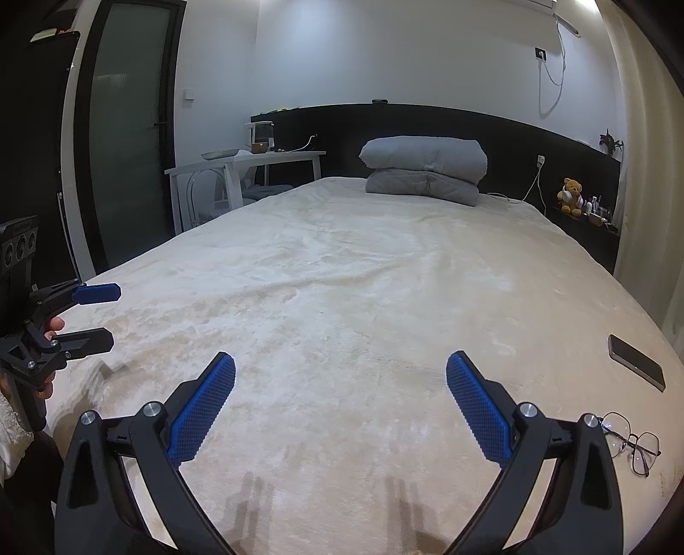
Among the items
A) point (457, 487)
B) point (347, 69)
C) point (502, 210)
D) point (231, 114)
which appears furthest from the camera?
point (231, 114)

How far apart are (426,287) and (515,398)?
0.783 ft

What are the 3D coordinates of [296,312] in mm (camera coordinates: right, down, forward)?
(-59, 40, 367)

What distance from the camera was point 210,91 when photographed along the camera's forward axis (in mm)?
1346

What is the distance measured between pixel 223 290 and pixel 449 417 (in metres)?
0.380

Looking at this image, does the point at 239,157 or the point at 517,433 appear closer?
the point at 517,433

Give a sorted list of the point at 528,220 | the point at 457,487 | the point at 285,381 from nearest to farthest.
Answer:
1. the point at 457,487
2. the point at 285,381
3. the point at 528,220

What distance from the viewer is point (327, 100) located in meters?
1.625

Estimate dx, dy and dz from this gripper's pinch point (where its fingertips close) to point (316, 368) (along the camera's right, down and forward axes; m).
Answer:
(-0.026, 0.056, 0.150)

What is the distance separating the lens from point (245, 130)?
1.839m

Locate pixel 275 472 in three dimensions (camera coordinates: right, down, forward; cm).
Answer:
(-5.0, 15.1, 16.7)

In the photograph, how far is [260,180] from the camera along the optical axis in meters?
2.054

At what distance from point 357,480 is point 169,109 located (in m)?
1.893

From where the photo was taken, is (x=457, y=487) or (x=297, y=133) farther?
(x=297, y=133)

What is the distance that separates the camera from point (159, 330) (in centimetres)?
31.8

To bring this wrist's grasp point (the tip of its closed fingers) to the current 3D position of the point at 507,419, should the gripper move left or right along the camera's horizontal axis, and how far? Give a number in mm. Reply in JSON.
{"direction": "right", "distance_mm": 52}

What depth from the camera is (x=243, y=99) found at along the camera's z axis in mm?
1674

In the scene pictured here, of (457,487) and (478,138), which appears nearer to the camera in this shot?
(457,487)

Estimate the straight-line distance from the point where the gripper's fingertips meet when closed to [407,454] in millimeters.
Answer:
134

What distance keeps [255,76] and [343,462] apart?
8.415 feet

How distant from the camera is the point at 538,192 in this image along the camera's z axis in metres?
1.321

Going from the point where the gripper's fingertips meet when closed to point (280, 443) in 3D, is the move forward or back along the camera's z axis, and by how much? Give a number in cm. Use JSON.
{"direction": "forward", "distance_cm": 6.3}

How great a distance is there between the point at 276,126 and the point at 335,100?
1.757 feet

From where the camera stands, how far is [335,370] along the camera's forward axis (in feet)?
0.907

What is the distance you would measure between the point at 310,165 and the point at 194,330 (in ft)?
5.945

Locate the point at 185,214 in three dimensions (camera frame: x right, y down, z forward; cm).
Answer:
(-93.0, -42.1, 136.4)

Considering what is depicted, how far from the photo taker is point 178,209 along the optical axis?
1315 millimetres
